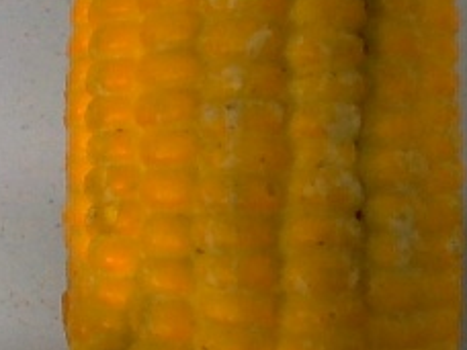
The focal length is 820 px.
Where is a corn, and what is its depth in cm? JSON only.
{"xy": [265, 209], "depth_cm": 7.9}
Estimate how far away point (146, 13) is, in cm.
8.3
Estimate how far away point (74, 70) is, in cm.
9.0
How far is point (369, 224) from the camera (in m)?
0.080
